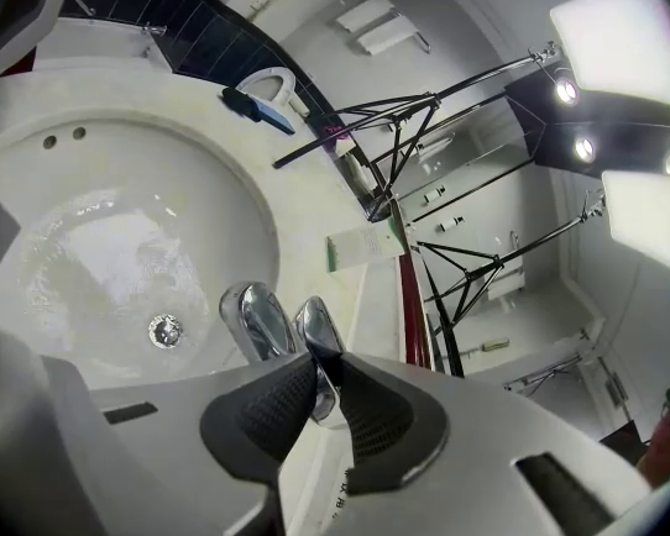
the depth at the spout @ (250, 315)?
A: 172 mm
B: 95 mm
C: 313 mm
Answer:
B: 95 mm
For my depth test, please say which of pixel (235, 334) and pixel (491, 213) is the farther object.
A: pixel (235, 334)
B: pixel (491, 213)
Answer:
B: pixel (491, 213)
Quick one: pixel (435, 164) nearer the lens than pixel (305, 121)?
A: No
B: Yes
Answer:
A: No
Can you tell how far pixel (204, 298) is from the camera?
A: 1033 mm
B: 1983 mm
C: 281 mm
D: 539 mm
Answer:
C: 281 mm
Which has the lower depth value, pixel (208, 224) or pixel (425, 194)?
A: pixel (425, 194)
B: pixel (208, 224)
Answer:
B: pixel (208, 224)
